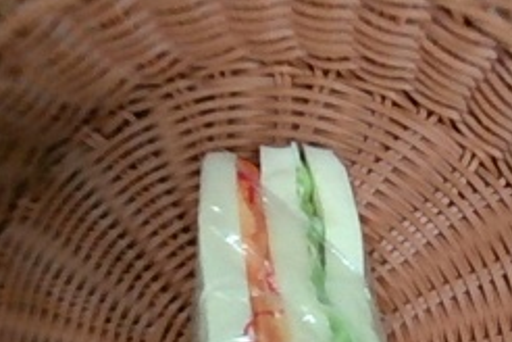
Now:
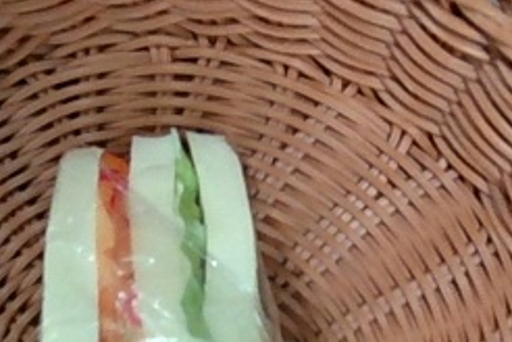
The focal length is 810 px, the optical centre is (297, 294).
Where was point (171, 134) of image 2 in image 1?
[291, 146]
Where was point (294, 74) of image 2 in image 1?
[389, 103]
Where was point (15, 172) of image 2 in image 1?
[157, 167]
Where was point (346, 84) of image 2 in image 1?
[430, 114]
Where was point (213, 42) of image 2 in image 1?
[326, 74]
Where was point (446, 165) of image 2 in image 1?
[505, 183]
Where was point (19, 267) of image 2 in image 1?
[155, 244]
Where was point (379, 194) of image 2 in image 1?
[451, 203]
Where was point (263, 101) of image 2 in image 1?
[363, 123]
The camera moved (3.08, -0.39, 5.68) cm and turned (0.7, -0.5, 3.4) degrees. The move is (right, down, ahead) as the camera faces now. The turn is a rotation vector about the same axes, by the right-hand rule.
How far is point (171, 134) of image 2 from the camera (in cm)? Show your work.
In image 1: (291, 146)
Lens distortion: small
Corrected for the turn = (291, 146) rotated by (-0.7, 0.5, -3.4) degrees = (290, 157)
Parallax in x = 290 − 171 = 119 px
Pixels from centre = 290 − 297 = -7 px
Depth = (focal length × move right − pixels from centre × move ahead) ÷ parallax = (810 × 3.08 − (-7) × 5.68) ÷ 119 = (2494.8 − (-39.76)) ÷ 119 = 2534.56 ÷ 119 = 21.3 cm
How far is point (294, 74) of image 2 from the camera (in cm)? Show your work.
In image 1: (389, 103)
Lens distortion: small
Corrected for the turn = (389, 103) rotated by (-0.7, 0.5, -3.4) degrees = (385, 108)
Parallax in x = 385 − 294 = 91 px
Pixels from centre = 385 − 297 = 88 px
Depth = (focal length × move right − pixels from centre × move ahead) ÷ parallax = (810 × 3.08 − 88 × 5.68) ÷ 91 = (2494.8 − 499.84) ÷ 91 = 1994.96 ÷ 91 = 21.9 cm
